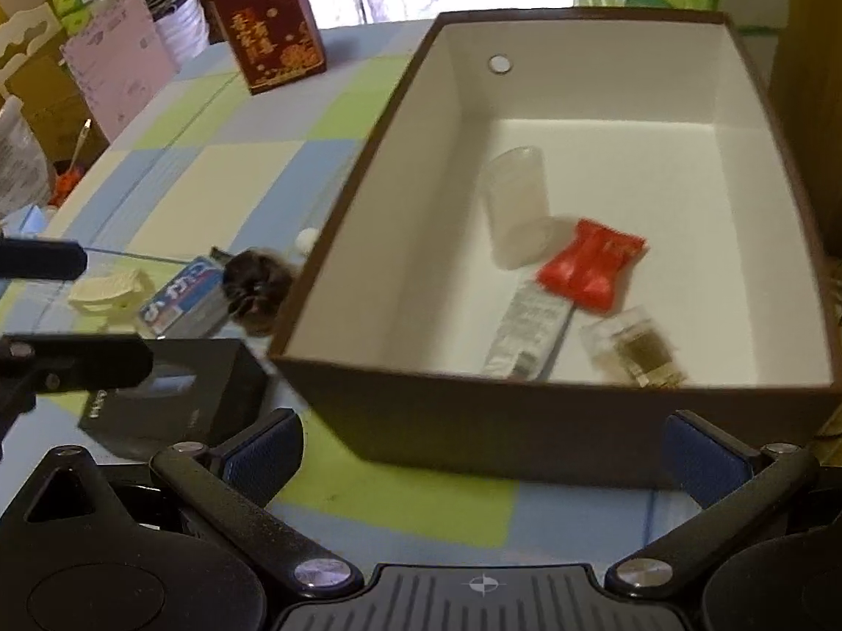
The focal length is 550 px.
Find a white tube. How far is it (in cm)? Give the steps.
Position in the image: (529, 326)
Endpoints: (499, 324), (558, 350)
Size in the image = √((558 - 499)² + (350 - 324)²) = 64 px
Actual size ≈ 4.0 cm
Distance from the camera = focal length × actual size / size in the image = 550 × 4.0 / 64 = 34.4 cm
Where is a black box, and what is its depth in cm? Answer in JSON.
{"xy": [176, 399], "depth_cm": 30.4}
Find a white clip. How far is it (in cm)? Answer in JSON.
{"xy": [106, 289], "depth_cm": 39.1}
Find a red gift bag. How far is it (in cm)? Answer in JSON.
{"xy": [268, 25], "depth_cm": 56.3}
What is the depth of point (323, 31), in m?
0.73
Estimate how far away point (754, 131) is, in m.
0.33
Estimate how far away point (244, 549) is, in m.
0.06
